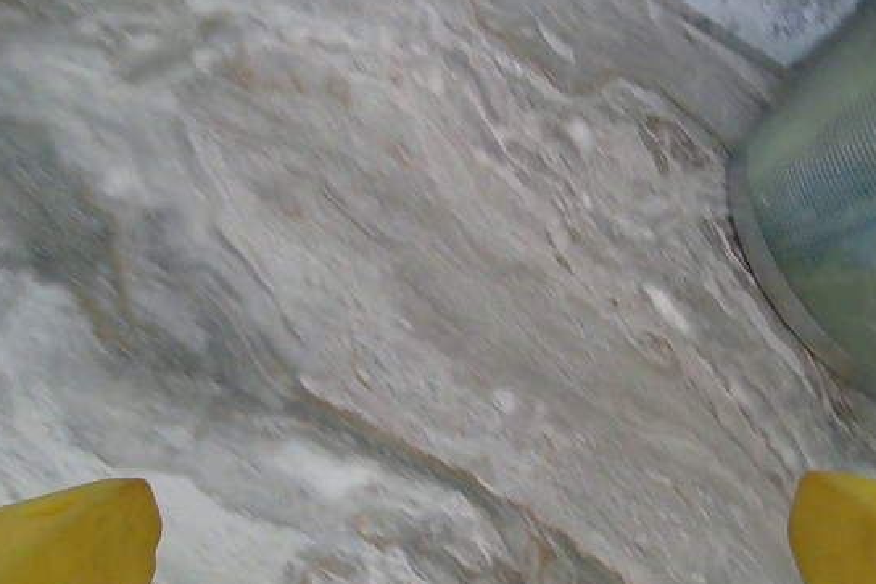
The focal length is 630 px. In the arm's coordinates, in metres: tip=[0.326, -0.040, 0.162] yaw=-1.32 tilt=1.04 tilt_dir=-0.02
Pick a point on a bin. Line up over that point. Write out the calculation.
Bin: pixel (873, 209)
Where the gripper would land: (289, 582)
Offset right in the picture: about 0.240 m
Offset up in the picture: about 0.164 m
Picture right, in the arm's axes = (cos(yaw), sin(yaw)) = (cos(-1.32), sin(-1.32)) = (0.248, -0.969)
Picture up, in the arm's axes = (-sin(yaw), cos(yaw)) = (0.969, 0.248)
Move = offset right * picture right + offset up * picture up = 0.240 * (0.248, -0.969) + 0.164 * (0.969, 0.248) = (0.218, -0.192) m
Goal = tip + move = (0.326, -0.040) + (0.218, -0.192) = (0.544, -0.232) m
Length of the move = sqrt(0.218^2 + (-0.192)^2) = 0.290 m
Lined up before the move (within 0.02 m)? 0.290 >= 0.02, so no
